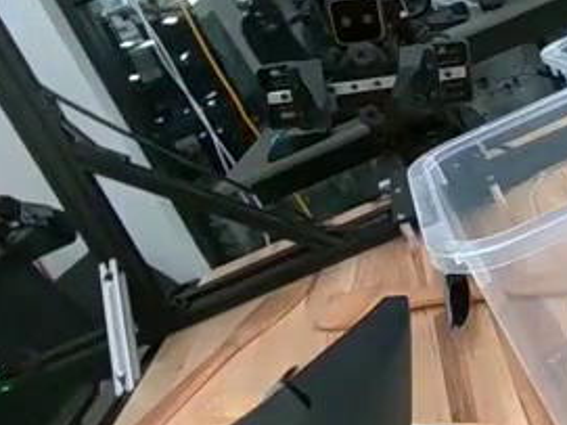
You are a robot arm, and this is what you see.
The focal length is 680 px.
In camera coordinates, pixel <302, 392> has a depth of 0.074 m.
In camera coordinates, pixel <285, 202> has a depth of 1.267 m.
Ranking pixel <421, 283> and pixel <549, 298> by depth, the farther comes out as pixel <421, 283>.
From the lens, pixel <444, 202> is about 0.353 m away.
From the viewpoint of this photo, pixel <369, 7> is 0.569 m away.
